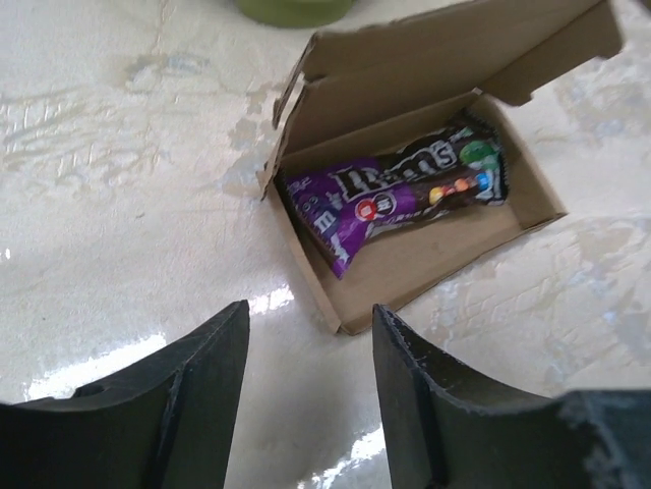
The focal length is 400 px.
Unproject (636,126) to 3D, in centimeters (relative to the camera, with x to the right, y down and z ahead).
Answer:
(20.5, -8.1, 26.5)

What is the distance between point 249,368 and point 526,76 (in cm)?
18.4

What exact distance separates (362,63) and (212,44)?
15.6 cm

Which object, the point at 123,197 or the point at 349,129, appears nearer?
the point at 349,129

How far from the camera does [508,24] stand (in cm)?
12.9

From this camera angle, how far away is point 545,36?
0.156 metres

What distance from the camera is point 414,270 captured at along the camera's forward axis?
208 millimetres

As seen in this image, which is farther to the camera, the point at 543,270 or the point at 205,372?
the point at 543,270

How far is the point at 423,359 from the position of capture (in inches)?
3.65

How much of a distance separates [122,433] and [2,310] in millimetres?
157

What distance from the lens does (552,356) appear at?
0.208 m

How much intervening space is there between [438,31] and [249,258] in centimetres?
12.8

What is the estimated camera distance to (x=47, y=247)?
180 mm

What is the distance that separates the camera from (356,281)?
0.200 metres

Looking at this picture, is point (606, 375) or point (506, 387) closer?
point (506, 387)

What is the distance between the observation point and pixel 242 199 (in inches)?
7.98

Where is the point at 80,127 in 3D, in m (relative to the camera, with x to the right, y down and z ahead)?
(-0.127, -0.061, 0.199)
